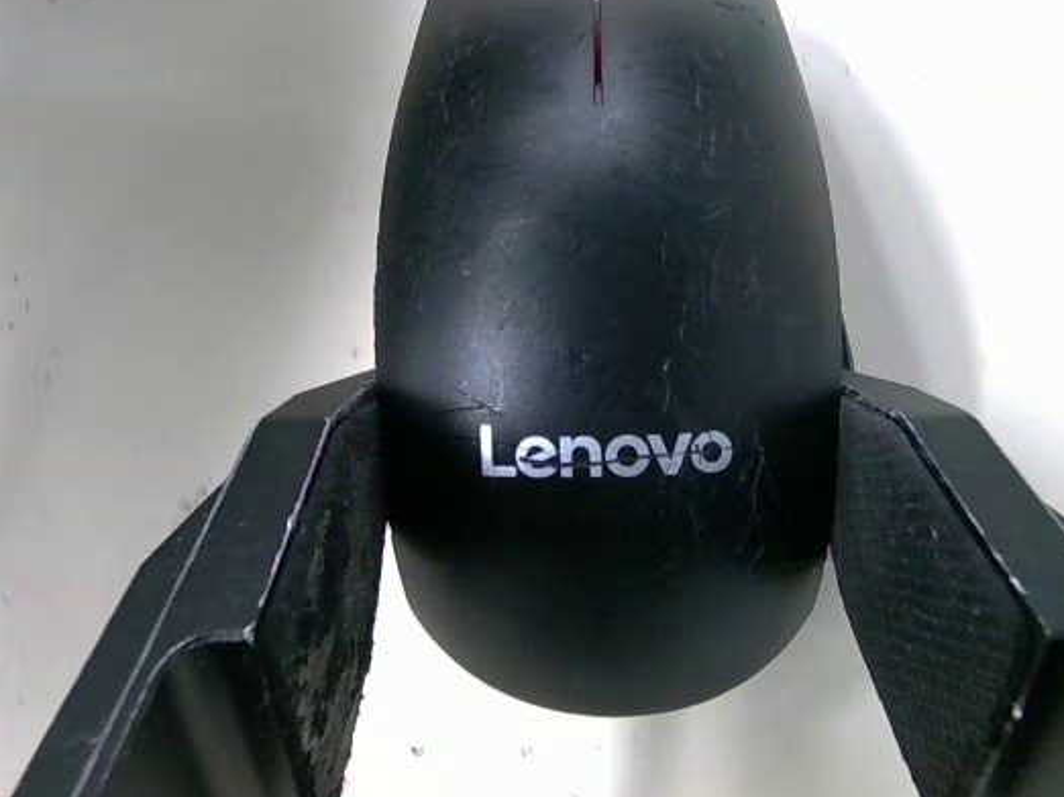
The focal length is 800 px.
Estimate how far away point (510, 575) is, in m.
0.082
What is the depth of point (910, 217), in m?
0.150
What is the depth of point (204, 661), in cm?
5.5
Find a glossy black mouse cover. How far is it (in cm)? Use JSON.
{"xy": [608, 304], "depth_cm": 8.2}
